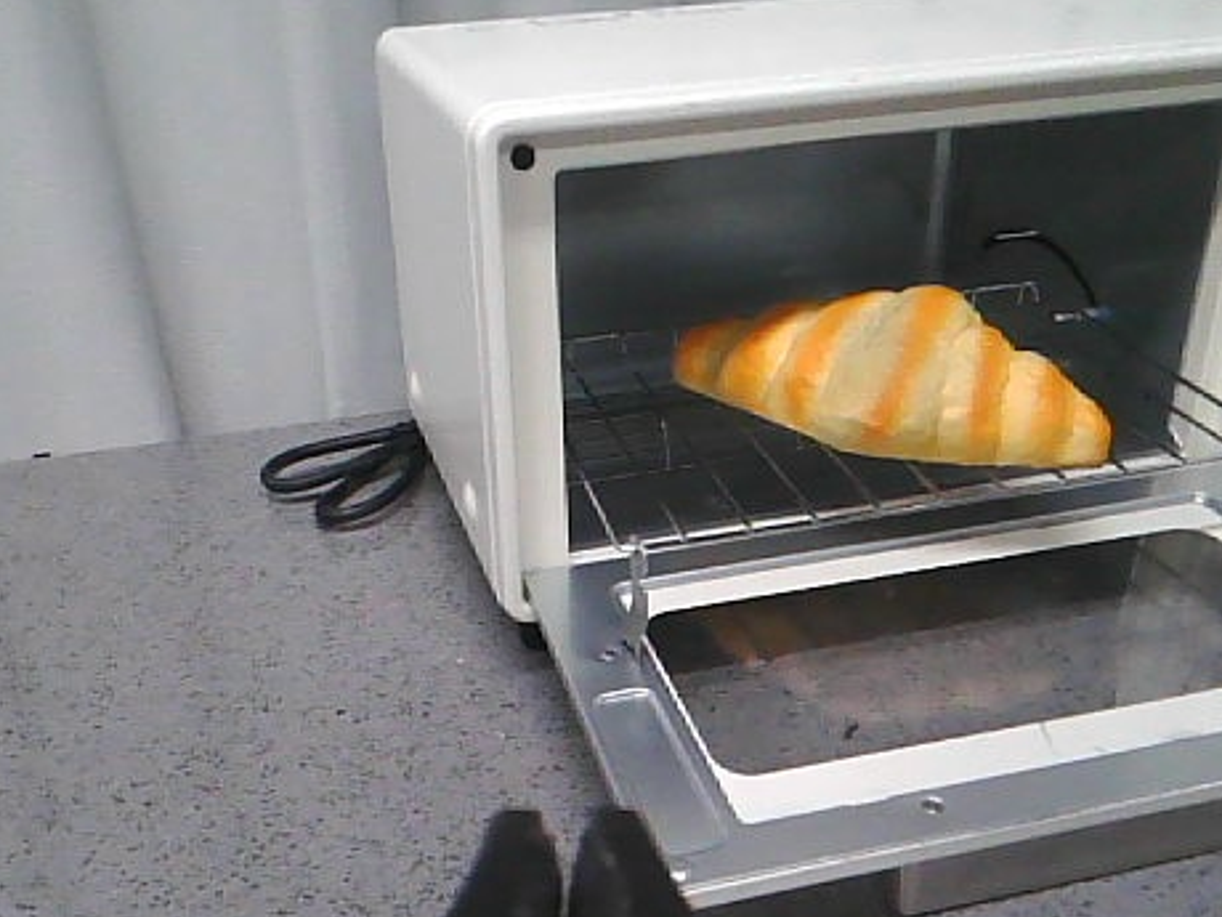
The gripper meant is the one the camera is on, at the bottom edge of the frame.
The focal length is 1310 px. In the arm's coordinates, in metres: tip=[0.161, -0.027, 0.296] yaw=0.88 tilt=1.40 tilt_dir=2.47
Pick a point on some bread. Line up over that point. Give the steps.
Bread: pixel (877, 373)
Going straight down, the gripper lands: below the image
Gap right in the image ≈ 0.104 m
Gap up in the image ≈ 0.322 m
Image right, in the arm's axes = (cos(yaw), sin(yaw)) = (cos(0.88), sin(0.88)) = (0.637, 0.771)
Image up, in the arm's axes = (-sin(yaw), cos(yaw)) = (-0.771, 0.637)
Move = gap right × image right + gap up × image up = 0.104 × (0.637, 0.771) + 0.322 × (-0.771, 0.637) = (-0.182, 0.285) m
New position = tip + move = (0.161, -0.027) + (-0.182, 0.285) = (-0.021, 0.258) m
Distance to move = √((-0.182)² + 0.285²) = 0.338 m
Already lined up (within 0.02 m)? 0.338 ≥ 0.02, so no
